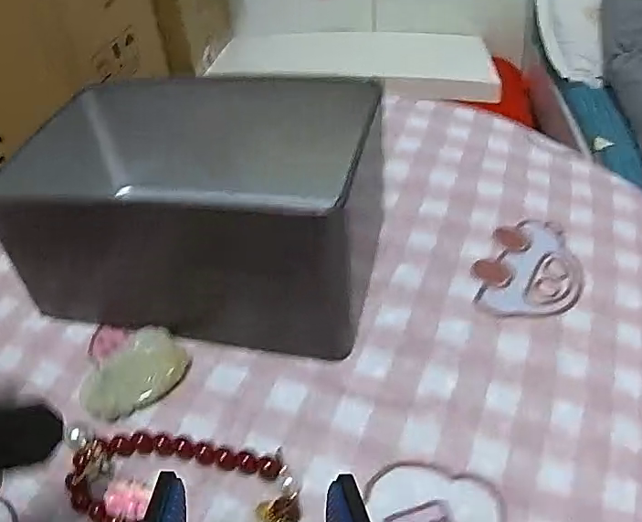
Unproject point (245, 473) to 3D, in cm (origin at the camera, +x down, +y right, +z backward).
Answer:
(6.7, -2.4, -17.1)

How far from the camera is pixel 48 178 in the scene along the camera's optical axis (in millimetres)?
231

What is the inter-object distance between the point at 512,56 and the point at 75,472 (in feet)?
4.702

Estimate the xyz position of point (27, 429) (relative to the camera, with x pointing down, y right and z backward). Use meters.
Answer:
(0.040, -0.071, -0.120)

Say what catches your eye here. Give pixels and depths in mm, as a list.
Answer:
- grey rectangular metal tin [199,248]: 179 mm
- pale green jade-looking pendant [132,377]: 192 mm
- pink charm [128,499]: 157 mm
- pink-and-white checked cartoon bedsheet [573,448]: 171 mm

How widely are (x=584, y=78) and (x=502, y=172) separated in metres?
0.899

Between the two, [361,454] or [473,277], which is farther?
[473,277]

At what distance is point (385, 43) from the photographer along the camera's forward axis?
1.275m

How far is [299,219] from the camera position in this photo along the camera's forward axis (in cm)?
16.2

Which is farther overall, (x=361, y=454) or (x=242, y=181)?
(x=242, y=181)

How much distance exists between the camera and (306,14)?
1.338m

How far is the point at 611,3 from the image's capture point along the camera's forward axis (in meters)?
0.984

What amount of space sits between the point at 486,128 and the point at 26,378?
27.6 cm

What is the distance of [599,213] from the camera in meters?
0.265

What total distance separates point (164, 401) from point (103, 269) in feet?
0.176

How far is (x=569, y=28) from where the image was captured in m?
1.065

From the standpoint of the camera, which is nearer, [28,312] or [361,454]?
[361,454]

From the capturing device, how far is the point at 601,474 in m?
0.163
